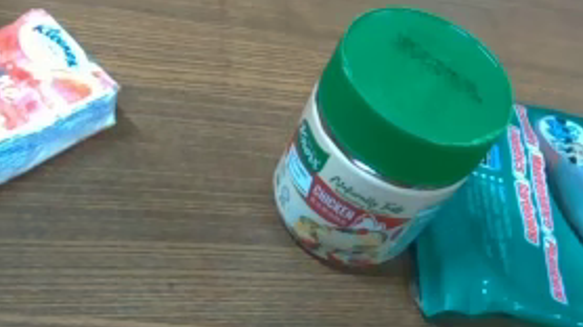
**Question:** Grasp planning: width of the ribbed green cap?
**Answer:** 60 mm.

